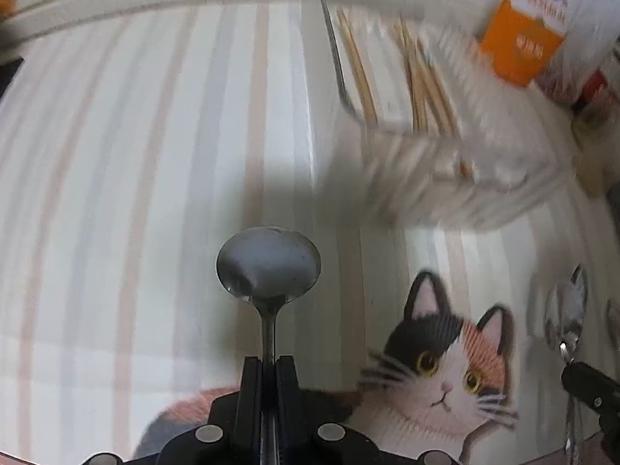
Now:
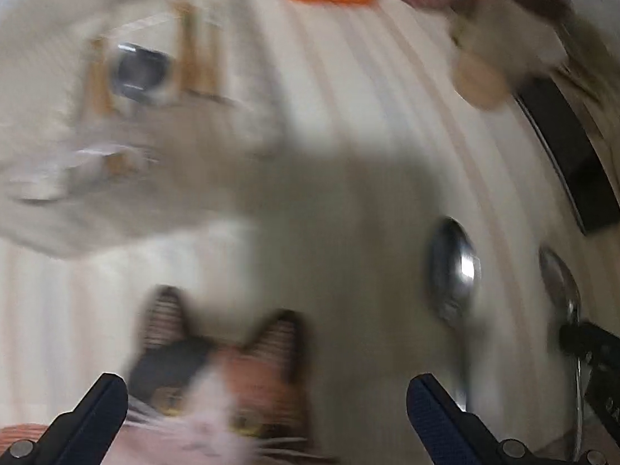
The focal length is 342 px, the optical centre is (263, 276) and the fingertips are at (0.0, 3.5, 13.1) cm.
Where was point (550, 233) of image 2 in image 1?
[615, 289]
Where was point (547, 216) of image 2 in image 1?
[616, 276]
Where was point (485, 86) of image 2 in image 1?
[595, 180]
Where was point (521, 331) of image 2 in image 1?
[600, 355]
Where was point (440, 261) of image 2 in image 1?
[568, 295]
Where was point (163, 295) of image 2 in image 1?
[423, 278]
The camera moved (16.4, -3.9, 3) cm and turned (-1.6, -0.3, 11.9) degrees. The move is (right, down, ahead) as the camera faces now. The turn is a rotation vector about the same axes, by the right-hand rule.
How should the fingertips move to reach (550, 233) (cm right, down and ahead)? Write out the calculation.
In image 1: (615, 289)
Lens distortion: too large to triangulate
Estimated depth ≈ 17.6 cm
Right of the camera ≈ 20.1 cm
Down from the camera ≈ -3.0 cm
From the fingertips = (right, down, depth) - fingertips = (20.1, -3.0, 17.6) - (0.0, 3.5, 13.1) = (20.1, -6.5, 4.5) cm
If I closed now, would that point be between the fingertips? no
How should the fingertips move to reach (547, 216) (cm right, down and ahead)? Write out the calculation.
In image 1: (616, 276)
Lens distortion: too large to triangulate
Estimated depth ≈ 18.0 cm
Right of the camera ≈ 20.5 cm
Down from the camera ≈ -4.4 cm
From the fingertips = (right, down, depth) - fingertips = (20.5, -4.4, 18.0) - (0.0, 3.5, 13.1) = (20.5, -7.9, 4.9) cm
If I closed now, would that point be between the fingertips? no
